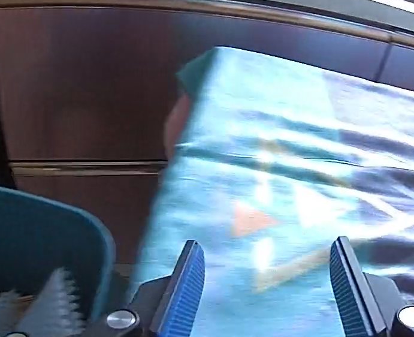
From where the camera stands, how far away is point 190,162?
259 mm

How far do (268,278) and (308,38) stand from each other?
1.686ft

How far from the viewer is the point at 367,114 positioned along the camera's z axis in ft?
1.200

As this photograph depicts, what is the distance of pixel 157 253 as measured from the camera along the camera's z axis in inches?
7.73

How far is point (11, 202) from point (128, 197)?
1.508 feet

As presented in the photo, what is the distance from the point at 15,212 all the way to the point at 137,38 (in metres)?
0.360

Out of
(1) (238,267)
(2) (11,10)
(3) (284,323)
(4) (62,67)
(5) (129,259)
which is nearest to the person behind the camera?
(3) (284,323)

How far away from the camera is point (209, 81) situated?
0.360 meters

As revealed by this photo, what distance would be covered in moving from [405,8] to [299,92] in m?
0.427

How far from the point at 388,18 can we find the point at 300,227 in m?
0.562

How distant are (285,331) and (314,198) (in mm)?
107

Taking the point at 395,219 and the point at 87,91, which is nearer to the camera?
the point at 395,219

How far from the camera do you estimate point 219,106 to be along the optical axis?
1.063 ft

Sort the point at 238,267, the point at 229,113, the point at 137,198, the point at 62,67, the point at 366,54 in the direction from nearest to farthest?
the point at 238,267
the point at 229,113
the point at 62,67
the point at 366,54
the point at 137,198

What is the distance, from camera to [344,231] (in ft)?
0.740

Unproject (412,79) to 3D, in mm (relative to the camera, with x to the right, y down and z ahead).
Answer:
(438, -192, 690)

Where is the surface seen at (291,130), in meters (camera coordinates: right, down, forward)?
(0.072, -0.033, 0.310)

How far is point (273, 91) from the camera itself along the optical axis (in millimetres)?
365

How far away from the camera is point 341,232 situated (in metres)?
0.225

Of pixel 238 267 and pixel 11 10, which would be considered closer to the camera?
pixel 238 267

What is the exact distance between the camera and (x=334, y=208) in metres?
0.243

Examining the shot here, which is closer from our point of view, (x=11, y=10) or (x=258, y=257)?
(x=258, y=257)

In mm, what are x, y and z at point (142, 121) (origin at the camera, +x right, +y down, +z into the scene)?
(-114, -81, 639)
